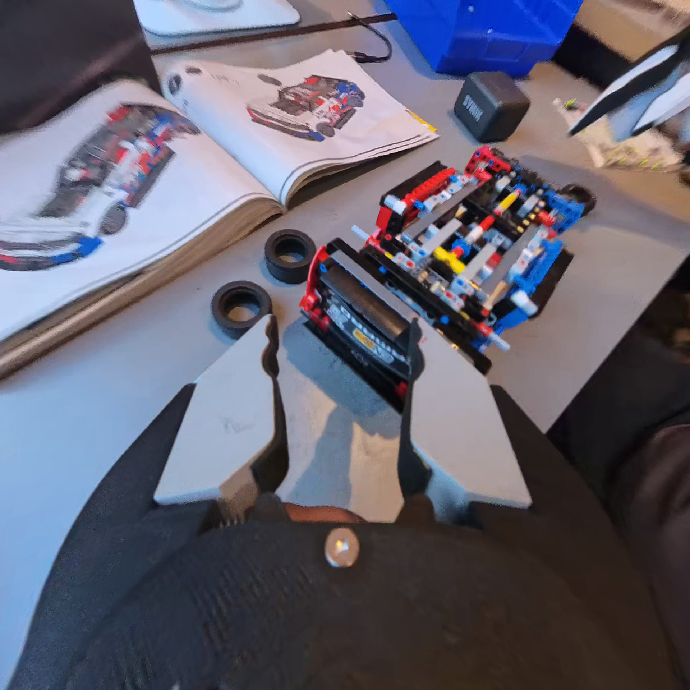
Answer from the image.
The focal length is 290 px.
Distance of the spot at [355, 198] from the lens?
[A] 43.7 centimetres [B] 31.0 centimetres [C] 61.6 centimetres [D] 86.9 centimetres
B
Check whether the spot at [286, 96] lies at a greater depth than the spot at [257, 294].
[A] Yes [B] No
A
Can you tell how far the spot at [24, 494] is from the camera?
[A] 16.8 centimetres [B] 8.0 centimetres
A
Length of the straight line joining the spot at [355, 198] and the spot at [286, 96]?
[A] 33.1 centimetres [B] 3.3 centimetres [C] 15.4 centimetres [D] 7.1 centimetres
C
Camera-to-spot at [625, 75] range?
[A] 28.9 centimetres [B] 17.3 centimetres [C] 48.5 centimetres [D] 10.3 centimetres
A
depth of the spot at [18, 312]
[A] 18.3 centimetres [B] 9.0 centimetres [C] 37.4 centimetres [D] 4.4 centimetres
A
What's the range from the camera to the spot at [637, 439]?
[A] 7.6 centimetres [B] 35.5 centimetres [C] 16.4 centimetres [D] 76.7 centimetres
B
